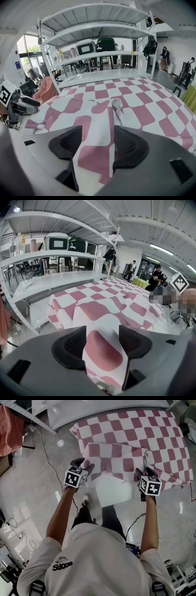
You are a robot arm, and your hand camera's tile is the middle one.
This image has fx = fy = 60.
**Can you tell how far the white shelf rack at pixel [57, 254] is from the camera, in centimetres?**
48.6 centimetres

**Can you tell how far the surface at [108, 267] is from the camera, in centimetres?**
451.3 centimetres

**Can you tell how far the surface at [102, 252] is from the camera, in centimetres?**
154.7 centimetres

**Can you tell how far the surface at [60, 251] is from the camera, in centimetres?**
49.6 centimetres

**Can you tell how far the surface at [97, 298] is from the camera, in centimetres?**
30.7 centimetres

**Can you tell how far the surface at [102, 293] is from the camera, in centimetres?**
35.4 centimetres

